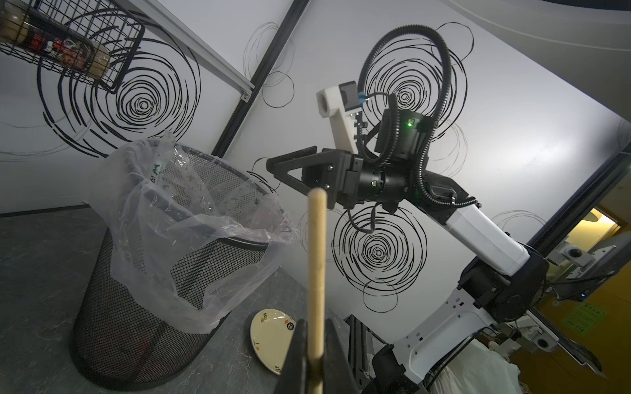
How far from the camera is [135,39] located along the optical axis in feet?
0.86

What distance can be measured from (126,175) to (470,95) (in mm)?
847

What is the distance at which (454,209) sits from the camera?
1.104ft

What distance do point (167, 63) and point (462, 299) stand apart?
0.79 meters

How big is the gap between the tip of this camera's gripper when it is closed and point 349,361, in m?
0.63

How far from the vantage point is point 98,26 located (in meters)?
0.37

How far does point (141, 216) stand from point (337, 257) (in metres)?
0.66

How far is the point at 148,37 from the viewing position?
1.442 ft

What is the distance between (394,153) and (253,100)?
0.64m

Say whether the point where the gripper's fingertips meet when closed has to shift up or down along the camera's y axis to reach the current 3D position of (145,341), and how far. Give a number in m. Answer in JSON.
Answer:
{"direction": "down", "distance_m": 0.113}

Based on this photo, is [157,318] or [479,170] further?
[479,170]

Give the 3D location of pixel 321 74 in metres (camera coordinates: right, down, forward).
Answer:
(0.029, -0.397, 0.745)

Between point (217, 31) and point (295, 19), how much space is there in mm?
306

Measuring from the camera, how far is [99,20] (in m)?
0.36

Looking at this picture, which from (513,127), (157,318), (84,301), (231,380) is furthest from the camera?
(513,127)

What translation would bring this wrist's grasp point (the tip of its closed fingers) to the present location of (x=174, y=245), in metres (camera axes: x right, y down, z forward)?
(-0.124, -0.012, 0.102)

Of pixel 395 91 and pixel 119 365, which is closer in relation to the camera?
pixel 119 365

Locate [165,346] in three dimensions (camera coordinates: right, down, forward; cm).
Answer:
(-19.0, 17.7, 28.2)

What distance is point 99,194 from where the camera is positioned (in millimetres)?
234

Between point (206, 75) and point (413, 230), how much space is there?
761 millimetres

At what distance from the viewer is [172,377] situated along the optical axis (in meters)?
0.33

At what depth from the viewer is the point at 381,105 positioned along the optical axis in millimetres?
718

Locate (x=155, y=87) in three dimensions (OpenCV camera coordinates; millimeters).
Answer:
(-366, -245, 512)

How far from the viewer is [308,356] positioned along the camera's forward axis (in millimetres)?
69

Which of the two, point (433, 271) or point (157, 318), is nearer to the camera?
point (157, 318)

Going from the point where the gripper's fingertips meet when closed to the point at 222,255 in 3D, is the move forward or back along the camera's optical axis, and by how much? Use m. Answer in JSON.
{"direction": "forward", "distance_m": 0.146}

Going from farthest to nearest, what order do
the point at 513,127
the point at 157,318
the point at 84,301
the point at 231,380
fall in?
the point at 513,127
the point at 231,380
the point at 84,301
the point at 157,318
